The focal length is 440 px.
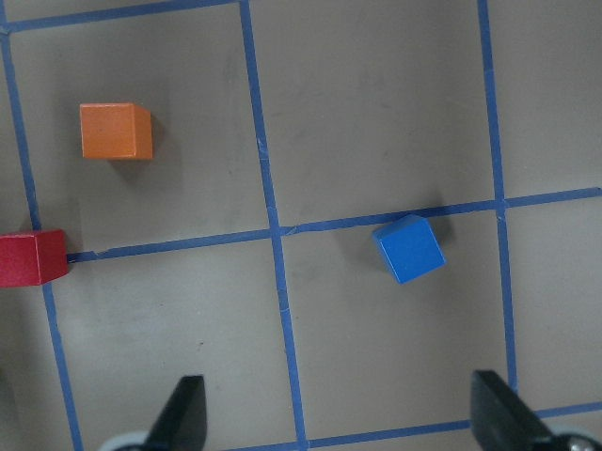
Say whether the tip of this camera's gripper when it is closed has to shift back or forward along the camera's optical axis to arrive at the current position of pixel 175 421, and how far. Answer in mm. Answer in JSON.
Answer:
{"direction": "back", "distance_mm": 44}

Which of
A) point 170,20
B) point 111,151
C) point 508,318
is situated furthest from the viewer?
point 508,318

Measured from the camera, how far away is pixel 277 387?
475mm

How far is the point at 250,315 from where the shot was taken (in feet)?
1.530

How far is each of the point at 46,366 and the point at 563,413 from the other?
0.568m

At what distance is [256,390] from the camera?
0.475 meters

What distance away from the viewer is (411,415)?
480 mm

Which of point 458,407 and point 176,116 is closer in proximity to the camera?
point 176,116

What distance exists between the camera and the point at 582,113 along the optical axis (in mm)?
447

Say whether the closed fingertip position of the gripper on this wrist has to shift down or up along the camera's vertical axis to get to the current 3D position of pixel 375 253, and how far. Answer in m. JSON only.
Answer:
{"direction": "up", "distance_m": 0.028}

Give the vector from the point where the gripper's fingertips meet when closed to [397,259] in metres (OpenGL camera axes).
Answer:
(0.077, 0.026, -0.250)

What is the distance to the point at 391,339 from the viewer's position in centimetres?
47.1

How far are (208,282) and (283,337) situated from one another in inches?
3.93

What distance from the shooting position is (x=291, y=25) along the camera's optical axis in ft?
1.429

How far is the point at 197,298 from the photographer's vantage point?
464 millimetres

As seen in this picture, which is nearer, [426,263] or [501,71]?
[426,263]

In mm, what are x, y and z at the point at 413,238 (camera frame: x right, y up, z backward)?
(103, -12, -408)

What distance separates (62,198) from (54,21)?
0.177 meters

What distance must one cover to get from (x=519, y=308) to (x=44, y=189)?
515 mm

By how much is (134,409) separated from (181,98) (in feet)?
1.104

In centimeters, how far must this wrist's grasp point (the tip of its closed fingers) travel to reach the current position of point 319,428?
36.1

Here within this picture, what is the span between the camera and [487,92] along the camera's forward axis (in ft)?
1.458

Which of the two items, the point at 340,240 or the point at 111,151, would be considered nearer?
the point at 111,151

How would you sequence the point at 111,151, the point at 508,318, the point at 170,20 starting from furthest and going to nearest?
the point at 508,318, the point at 170,20, the point at 111,151

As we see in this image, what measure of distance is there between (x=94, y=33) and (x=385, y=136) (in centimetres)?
30.9

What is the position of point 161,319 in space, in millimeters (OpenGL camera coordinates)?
(-151, -101, -466)

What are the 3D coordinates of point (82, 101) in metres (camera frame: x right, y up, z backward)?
(-0.223, 0.125, -0.441)
